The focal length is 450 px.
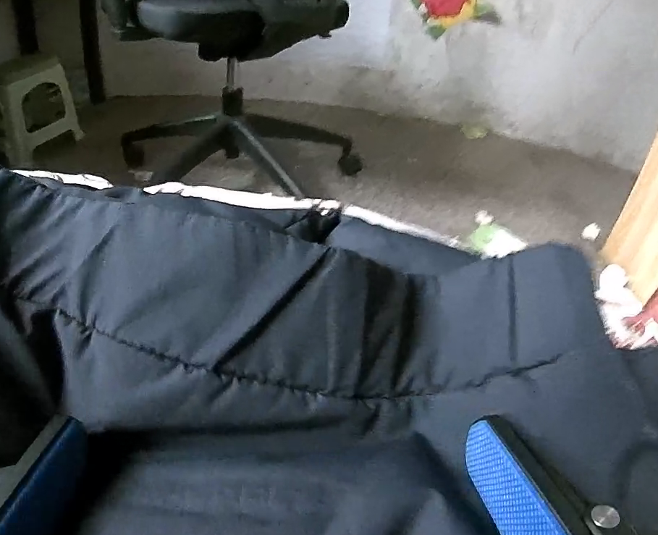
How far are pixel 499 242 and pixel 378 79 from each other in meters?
0.814

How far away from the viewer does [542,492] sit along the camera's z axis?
87 millimetres

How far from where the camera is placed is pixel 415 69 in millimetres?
1563

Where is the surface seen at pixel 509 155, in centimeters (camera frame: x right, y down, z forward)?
(70.8, -43.8, 159.9)

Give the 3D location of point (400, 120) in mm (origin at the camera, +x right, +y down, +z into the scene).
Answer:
(282, -562, 1634)

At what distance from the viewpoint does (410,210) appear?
1.194 metres

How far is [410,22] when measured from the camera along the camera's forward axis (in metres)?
1.439

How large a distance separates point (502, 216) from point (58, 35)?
5.771 ft

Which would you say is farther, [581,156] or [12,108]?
[581,156]

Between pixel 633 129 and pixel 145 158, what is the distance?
207.0cm

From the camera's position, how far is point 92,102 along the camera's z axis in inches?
59.95

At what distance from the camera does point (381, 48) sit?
59.22 inches

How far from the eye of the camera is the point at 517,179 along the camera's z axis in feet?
4.783

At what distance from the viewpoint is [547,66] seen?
60.24 inches

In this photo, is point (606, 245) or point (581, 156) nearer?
point (606, 245)

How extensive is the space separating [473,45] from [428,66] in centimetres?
20.6

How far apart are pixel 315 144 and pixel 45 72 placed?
0.921m

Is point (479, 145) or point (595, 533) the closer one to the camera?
point (595, 533)

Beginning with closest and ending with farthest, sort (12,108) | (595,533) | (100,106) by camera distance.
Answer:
(595,533) < (12,108) < (100,106)

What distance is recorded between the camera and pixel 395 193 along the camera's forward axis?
1246 mm

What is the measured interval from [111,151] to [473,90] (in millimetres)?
1346

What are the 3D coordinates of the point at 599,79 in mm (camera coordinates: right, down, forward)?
(1180, -817, 1543)

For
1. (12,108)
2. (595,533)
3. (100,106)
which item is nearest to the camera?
(595,533)
